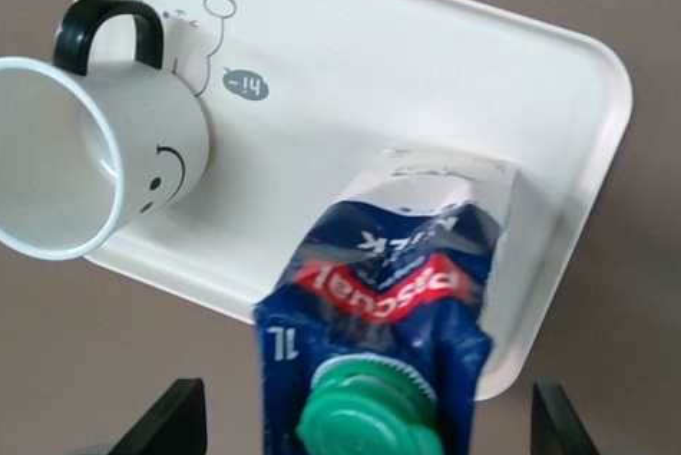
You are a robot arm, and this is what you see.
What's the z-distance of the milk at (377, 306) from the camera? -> It's 6.2 inches away.
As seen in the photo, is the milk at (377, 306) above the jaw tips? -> Yes.
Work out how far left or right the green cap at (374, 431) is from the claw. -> Should be 0.1 inches right.
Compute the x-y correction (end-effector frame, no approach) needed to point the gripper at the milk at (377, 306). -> 0.1 inches right and 1.1 inches up.
